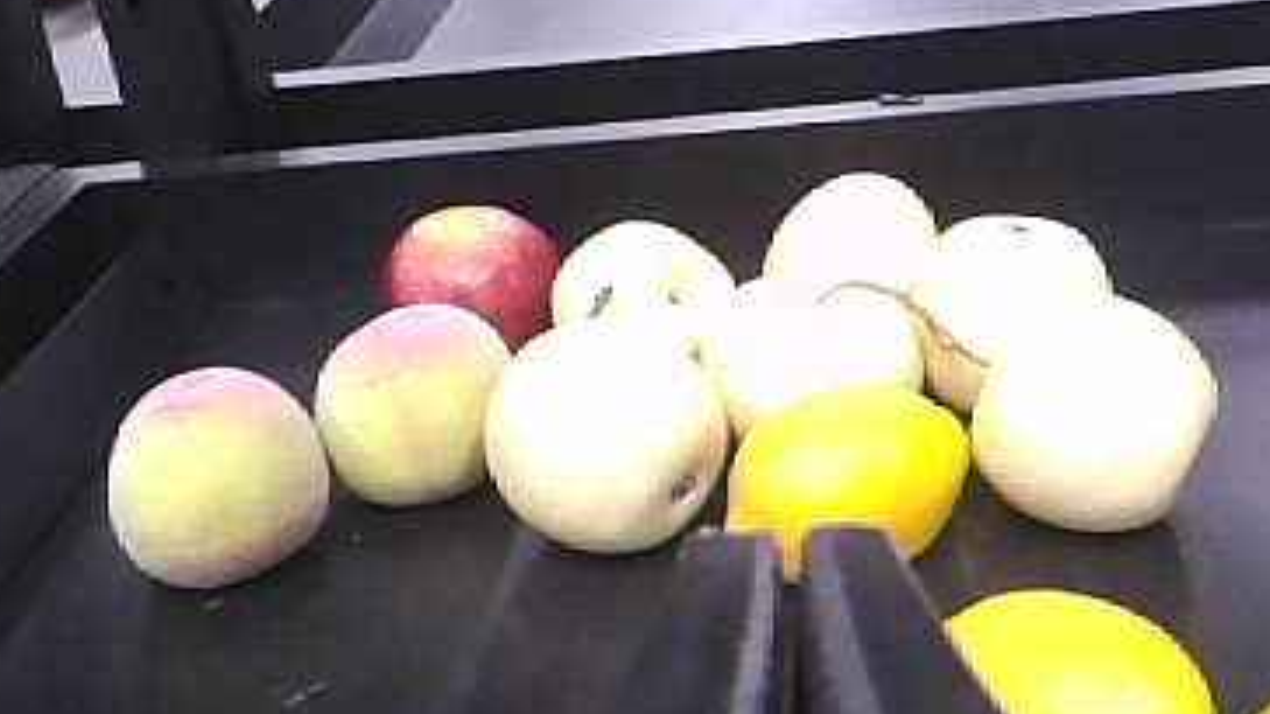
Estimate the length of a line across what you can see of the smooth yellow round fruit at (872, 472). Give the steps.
Actual size ~ 8.4 cm
Edges: (728, 494), (966, 458)
Size in the image = sqrt((966 - 728)**2 + (494 - 458)**2) = 241 px
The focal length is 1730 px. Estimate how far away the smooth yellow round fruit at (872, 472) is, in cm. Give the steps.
Distance = focal length * actual size / size in the image = 1730 * 8.4 / 241 = 60.3 cm
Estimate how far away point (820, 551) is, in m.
0.114
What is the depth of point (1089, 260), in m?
0.670
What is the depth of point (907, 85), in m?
0.920
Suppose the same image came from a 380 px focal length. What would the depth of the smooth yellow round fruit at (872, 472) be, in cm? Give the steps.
Distance = focal length * actual size / size in the image = 380 * 8.4 / 241 = 13.2 cm
